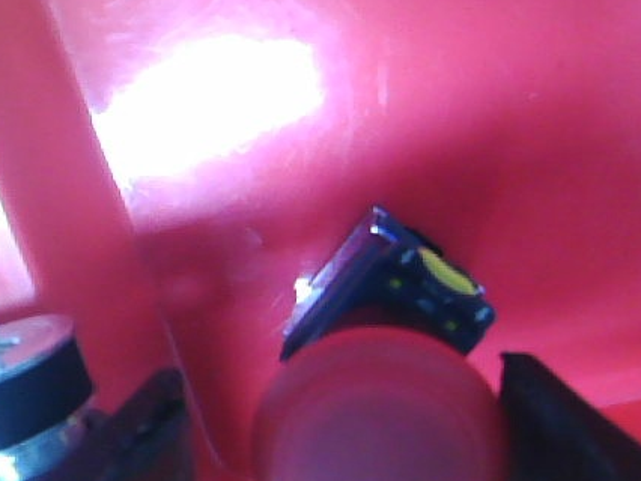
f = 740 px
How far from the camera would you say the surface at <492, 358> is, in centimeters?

19 centimeters

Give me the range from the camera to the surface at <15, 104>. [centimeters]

16 centimeters

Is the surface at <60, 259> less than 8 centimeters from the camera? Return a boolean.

false

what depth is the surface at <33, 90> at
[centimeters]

16 centimeters

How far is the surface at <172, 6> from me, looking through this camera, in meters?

0.17 meters

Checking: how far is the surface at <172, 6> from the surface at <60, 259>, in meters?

0.06 meters

